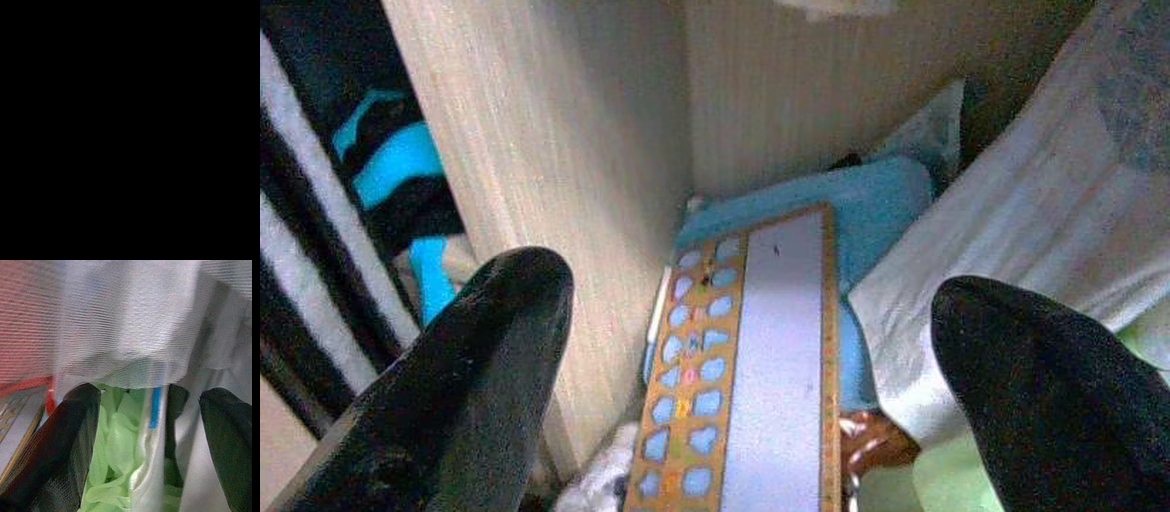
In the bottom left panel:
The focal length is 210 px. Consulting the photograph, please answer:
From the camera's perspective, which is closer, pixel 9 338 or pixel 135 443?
pixel 9 338

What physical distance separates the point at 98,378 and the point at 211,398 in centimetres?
5.8

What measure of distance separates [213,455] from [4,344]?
0.098m

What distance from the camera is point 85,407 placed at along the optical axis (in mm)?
76

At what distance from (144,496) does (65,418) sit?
0.183m

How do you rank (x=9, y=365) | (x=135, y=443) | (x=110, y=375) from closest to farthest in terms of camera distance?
1. (x=9, y=365)
2. (x=110, y=375)
3. (x=135, y=443)

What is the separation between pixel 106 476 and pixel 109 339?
0.571 ft

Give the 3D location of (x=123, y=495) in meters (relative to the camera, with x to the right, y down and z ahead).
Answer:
(-0.003, 0.109, 0.213)

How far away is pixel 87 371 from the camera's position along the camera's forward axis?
107 millimetres

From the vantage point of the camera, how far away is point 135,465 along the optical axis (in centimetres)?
21.6

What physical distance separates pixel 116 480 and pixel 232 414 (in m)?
0.172

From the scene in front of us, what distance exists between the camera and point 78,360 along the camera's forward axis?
0.099m

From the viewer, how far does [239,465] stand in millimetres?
67

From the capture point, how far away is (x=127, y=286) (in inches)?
3.07

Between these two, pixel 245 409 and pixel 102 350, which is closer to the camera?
pixel 245 409

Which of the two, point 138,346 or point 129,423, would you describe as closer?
point 138,346

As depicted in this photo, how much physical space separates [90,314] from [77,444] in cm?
5.0

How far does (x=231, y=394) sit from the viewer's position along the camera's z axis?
3.41 inches

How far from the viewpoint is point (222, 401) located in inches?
3.17

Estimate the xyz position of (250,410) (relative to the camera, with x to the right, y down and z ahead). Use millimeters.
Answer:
(43, 9, 72)

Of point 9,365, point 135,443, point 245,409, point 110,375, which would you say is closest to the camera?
point 245,409

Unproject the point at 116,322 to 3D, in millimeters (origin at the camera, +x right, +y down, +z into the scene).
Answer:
(-4, -26, 85)

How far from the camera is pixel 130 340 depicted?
0.089m
